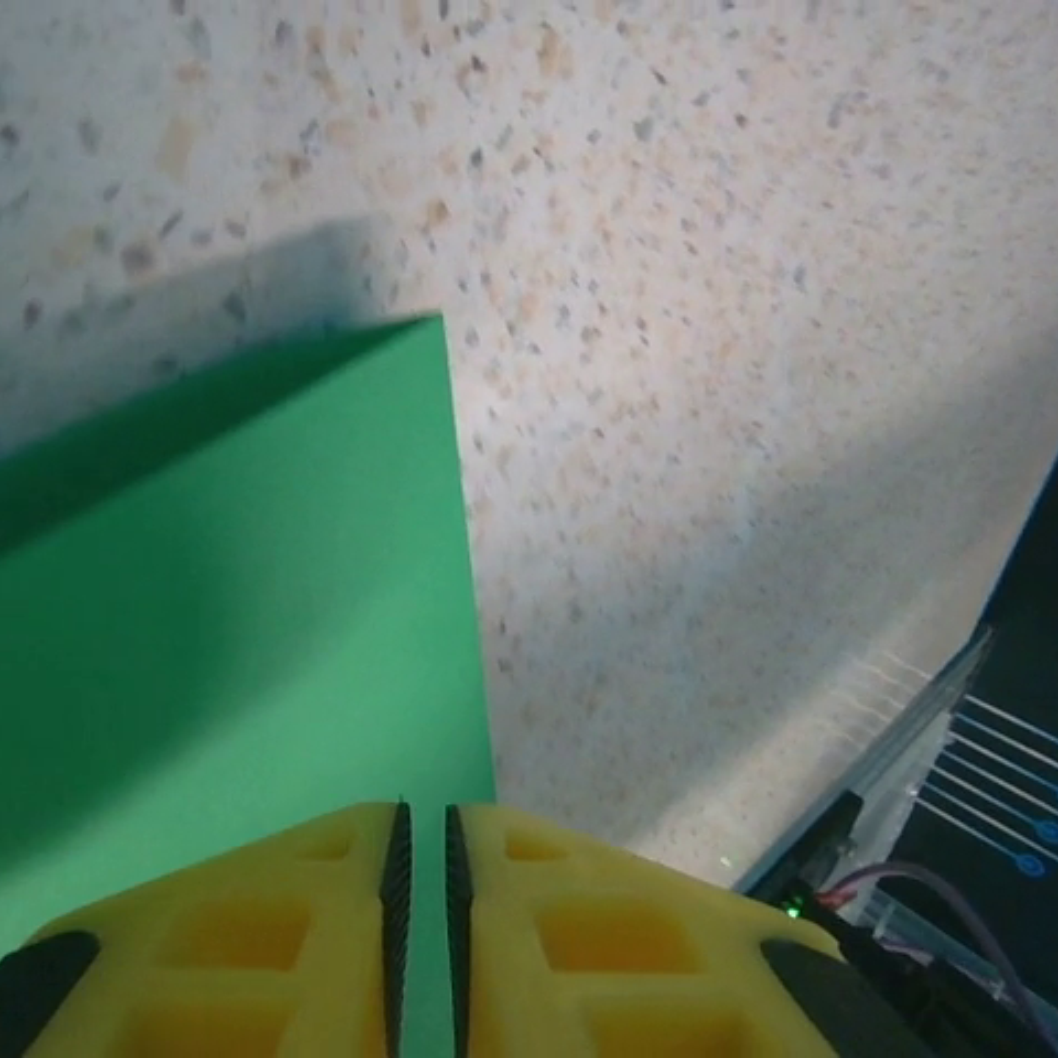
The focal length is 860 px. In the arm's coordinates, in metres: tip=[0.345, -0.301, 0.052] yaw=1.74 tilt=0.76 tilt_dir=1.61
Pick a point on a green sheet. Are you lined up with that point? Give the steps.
Green sheet: at (168, 638)
Spot straight below the gripper: (282, 712)
Gap right in the image ≈ -0.013 m
Gap up in the image ≈ 0.020 m
Image right, in the arm's axes = (cos(yaw), sin(yaw)) = (cos(1.74), sin(1.74)) = (-0.168, 0.986)
Image up, in the arm's axes = (-sin(yaw), cos(yaw)) = (-0.986, -0.168)
Move = gap right × image right + gap up × image up = -0.013 × (-0.168, 0.986) + 0.020 × (-0.986, -0.168) = (-0.018, -0.016) m
Target = tip + move = (0.345, -0.301) + (-0.018, -0.016) = (0.327, -0.317) m
Length of the move = √((-0.018)² + (-0.016)²) = 0.024 m
Lined up (within 0.02 m)? 0.024 ≥ 0.02, so no
